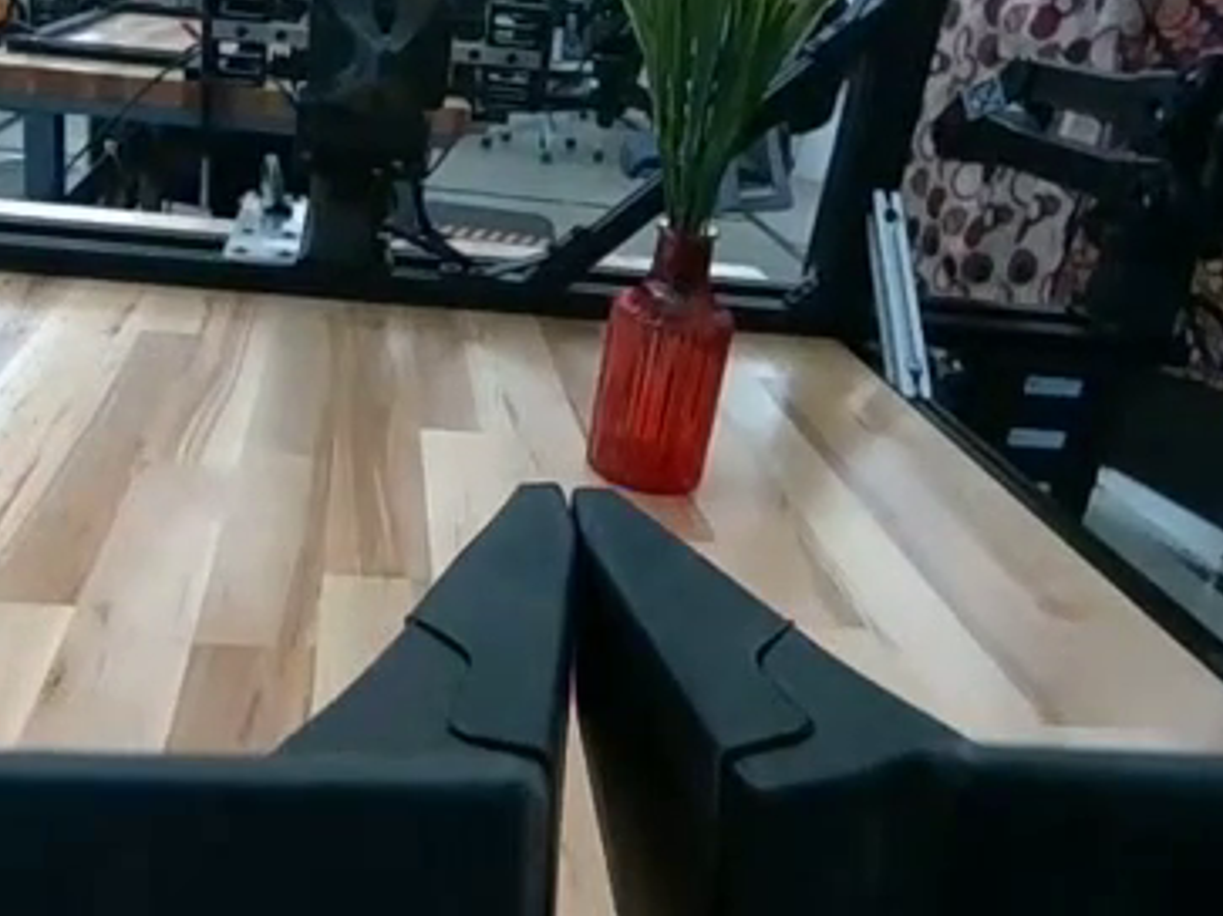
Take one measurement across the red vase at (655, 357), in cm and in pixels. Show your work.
True size ≈ 5.5 cm
Edge pixels: (605, 347), (721, 372)
Apparent size = √((721 − 605)² + (372 − 347)²) = 119 px
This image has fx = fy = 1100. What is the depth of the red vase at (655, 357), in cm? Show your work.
Depth = focal length × true size ÷ apparent size = 1100 × 5.5 ÷ 119 = 50.8 cm
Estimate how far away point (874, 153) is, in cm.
74.9
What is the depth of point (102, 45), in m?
1.83
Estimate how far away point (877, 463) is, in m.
0.59
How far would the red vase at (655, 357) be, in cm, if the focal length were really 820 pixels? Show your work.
Depth = focal length × true size ÷ apparent size = 820 × 5.5 ÷ 119 = 37.9 cm
